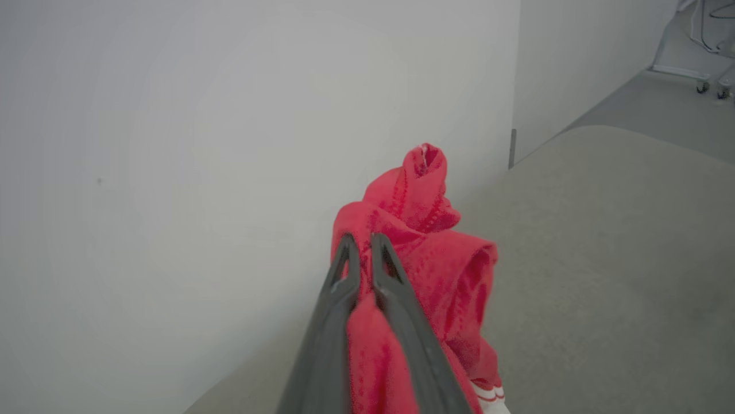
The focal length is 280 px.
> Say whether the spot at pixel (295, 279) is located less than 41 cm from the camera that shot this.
No.
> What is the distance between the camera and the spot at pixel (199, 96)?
35.9 cm.
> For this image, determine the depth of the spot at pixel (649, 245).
41.6 cm.
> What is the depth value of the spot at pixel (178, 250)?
43.5 cm.
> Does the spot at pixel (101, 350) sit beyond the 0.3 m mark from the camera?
Yes.
